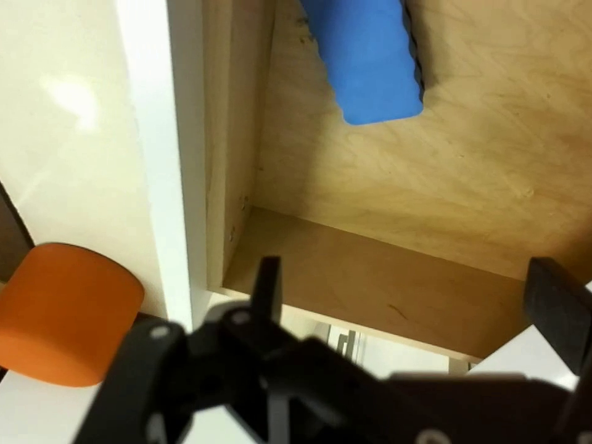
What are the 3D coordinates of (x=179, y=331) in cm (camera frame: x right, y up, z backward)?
(-2.8, -2.6, -11.0)

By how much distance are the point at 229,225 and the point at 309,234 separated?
11.8cm

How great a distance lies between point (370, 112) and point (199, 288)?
165 millimetres

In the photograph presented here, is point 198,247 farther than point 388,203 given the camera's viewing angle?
No

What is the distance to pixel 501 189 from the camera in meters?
0.35

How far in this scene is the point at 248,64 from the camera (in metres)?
0.23

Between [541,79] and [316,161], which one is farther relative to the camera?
[316,161]

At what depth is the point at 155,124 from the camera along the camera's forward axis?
187 mm

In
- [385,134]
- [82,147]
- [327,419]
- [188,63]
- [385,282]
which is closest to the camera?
[327,419]

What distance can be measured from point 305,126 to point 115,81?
1.10 m

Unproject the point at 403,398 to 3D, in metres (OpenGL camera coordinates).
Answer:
(0.019, -0.031, -0.077)

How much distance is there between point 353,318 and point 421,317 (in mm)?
58

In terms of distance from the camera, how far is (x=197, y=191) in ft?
0.77

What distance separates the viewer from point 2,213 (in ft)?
6.28

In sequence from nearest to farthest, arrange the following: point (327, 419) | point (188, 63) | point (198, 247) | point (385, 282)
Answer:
point (327, 419), point (188, 63), point (198, 247), point (385, 282)

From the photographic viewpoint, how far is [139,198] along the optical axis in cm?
165.1

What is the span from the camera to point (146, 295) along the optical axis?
7.360 ft

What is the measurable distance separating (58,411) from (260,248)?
2445 mm

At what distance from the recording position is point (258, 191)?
394 mm

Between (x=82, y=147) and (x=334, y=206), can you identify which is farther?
(x=82, y=147)

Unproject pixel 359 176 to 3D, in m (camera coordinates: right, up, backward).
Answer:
(0.052, 0.037, -0.369)

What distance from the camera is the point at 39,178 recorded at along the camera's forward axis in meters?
1.67

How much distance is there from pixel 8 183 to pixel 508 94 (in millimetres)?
1859
